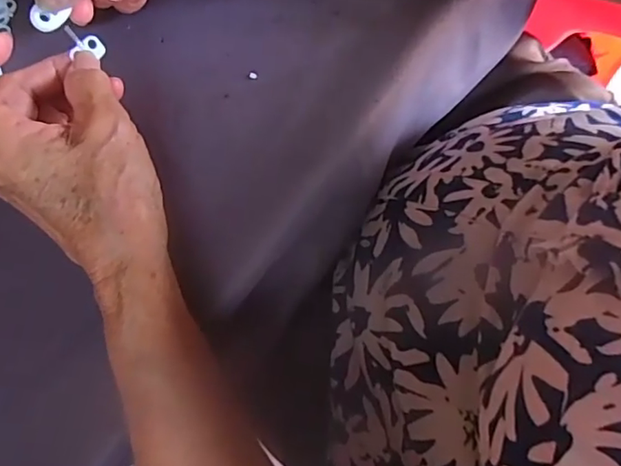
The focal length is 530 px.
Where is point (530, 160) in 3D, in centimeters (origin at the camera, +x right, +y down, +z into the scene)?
(11.5, -4.1, 30.4)

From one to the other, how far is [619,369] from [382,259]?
0.145 metres

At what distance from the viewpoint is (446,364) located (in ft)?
0.950

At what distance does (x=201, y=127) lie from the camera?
0.965 ft

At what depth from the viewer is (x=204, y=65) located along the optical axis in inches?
11.68

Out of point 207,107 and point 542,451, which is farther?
point 207,107

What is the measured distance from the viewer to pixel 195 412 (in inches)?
9.22

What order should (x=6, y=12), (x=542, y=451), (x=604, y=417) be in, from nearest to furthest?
(x=604, y=417)
(x=542, y=451)
(x=6, y=12)

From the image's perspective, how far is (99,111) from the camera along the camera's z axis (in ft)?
0.732

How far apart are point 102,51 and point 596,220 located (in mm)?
238

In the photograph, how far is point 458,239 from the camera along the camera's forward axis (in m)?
0.296

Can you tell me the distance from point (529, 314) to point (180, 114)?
19.6 centimetres

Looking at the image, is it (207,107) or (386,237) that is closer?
(207,107)

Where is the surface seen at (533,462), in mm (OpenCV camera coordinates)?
(75, 78, 212)

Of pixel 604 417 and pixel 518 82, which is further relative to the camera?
pixel 518 82

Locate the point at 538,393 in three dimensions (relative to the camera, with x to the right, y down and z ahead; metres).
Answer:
(0.081, 0.056, 0.219)

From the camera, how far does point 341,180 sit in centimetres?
31.7

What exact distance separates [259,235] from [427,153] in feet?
0.450

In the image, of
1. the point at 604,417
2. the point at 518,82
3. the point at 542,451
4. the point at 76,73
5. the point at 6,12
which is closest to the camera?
the point at 604,417

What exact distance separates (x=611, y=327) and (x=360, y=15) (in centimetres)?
20.6

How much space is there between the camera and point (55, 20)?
0.243 m

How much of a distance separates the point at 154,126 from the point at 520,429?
0.218m

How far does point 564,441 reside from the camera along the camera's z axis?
19.4cm
